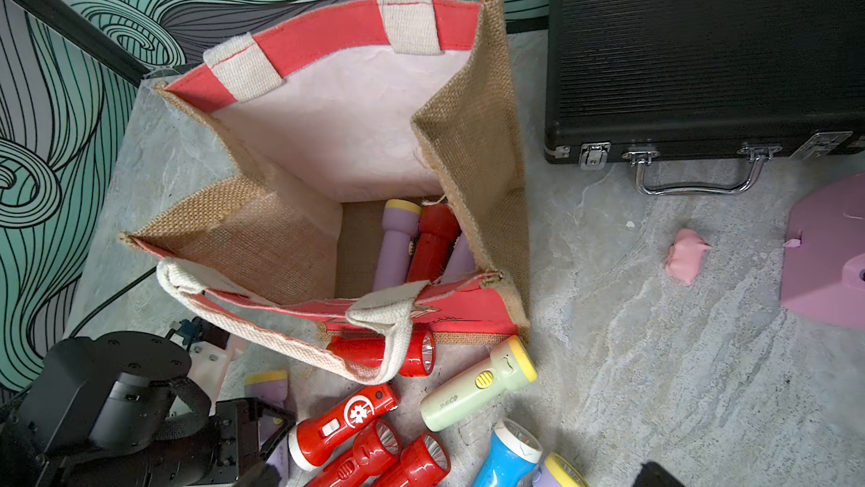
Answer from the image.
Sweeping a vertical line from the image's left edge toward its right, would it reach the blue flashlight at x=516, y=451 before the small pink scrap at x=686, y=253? Yes
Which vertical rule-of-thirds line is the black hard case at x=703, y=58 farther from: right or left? Left
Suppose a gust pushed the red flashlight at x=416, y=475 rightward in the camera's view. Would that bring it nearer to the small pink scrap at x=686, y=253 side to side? Yes
